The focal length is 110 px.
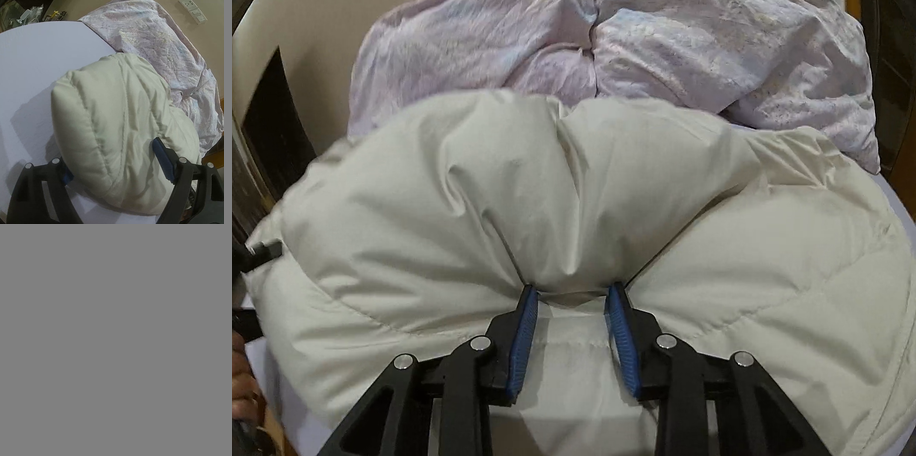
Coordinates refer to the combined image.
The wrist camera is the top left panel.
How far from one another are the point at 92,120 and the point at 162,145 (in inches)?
2.85

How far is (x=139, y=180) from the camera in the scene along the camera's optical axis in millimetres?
86

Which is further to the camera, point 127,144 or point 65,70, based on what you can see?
point 65,70

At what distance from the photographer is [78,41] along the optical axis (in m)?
0.219

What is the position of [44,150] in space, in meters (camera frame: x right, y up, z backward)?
(-0.078, -0.044, -0.097)

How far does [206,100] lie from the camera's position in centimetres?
39.4

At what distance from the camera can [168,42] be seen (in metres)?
0.301

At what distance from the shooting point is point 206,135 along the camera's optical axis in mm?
446

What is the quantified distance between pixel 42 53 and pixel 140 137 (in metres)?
0.206

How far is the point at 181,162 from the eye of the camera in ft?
0.207

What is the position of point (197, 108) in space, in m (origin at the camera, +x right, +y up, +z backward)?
(0.458, 0.022, -0.433)

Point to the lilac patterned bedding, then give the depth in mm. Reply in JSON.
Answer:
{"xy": [163, 43], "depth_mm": 307}

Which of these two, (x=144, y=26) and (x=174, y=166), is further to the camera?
(x=144, y=26)

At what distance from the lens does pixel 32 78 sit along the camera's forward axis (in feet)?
0.379

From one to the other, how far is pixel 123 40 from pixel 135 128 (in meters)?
0.343

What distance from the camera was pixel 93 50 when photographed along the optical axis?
0.246 metres

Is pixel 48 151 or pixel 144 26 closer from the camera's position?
pixel 48 151

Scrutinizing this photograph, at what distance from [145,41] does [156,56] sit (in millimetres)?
73

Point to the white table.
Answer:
[26, 69]
